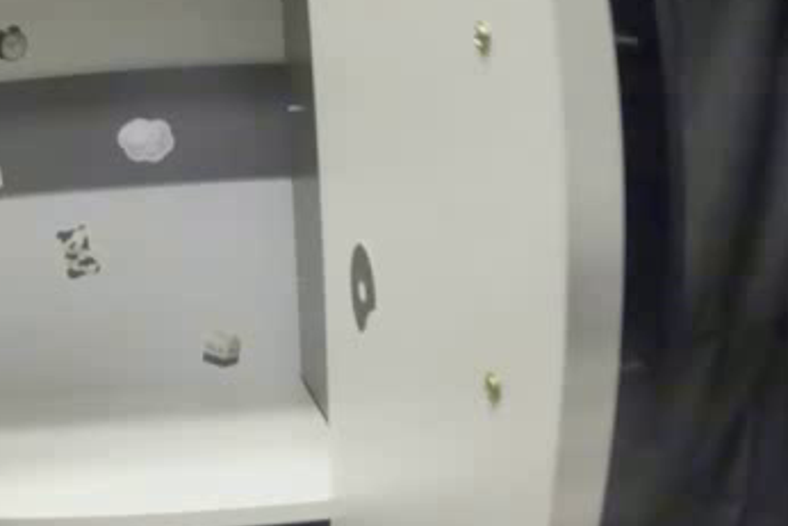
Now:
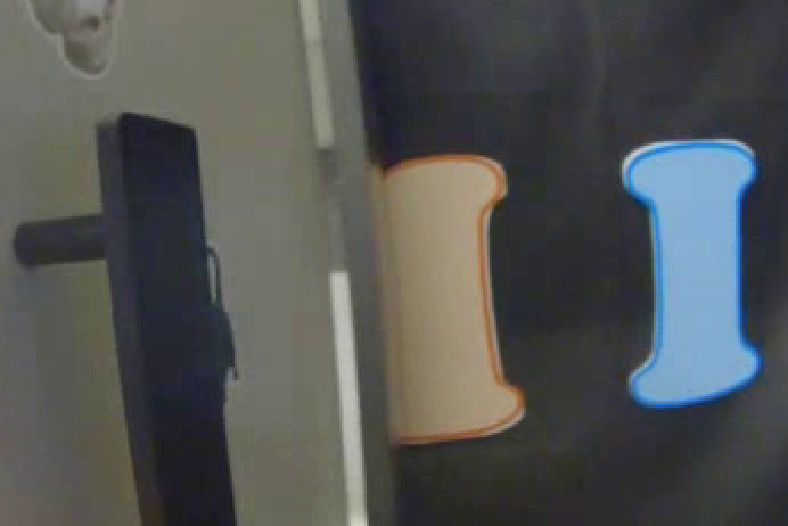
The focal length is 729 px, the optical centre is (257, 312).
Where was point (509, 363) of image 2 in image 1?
hidden
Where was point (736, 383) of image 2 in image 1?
hidden
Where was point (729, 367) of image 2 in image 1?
hidden
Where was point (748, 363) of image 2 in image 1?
hidden
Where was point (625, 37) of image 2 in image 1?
out of view
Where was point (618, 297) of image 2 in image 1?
hidden
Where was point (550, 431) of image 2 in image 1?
hidden
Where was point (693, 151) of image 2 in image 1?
hidden
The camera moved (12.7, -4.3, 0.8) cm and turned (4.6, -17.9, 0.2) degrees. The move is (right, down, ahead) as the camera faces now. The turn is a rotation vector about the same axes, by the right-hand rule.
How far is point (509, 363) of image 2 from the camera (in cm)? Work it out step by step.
Match in image 1: hidden, so can't triangulate
Depth ≈ 64.3 cm
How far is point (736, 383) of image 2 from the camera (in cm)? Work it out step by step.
Match in image 1: hidden, so can't triangulate
Depth ≈ 60.4 cm
